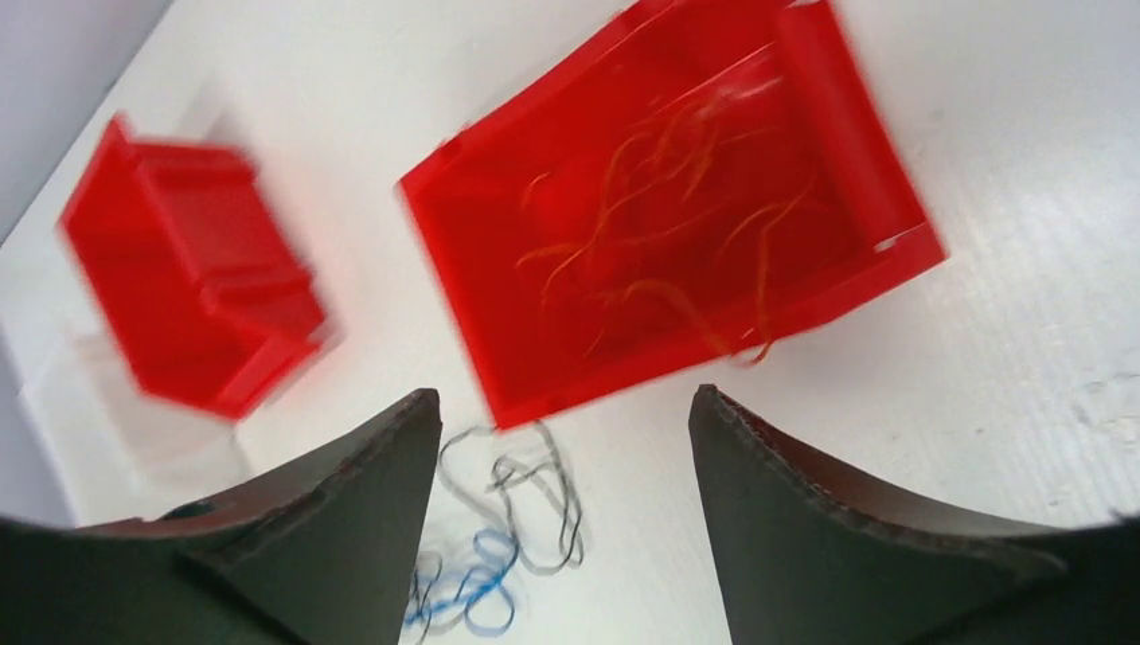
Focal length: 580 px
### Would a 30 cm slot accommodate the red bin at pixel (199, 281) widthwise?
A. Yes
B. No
A. Yes

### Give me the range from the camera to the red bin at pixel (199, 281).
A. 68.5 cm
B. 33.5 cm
B. 33.5 cm

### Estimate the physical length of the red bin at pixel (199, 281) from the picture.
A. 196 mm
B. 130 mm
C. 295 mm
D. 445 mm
A. 196 mm

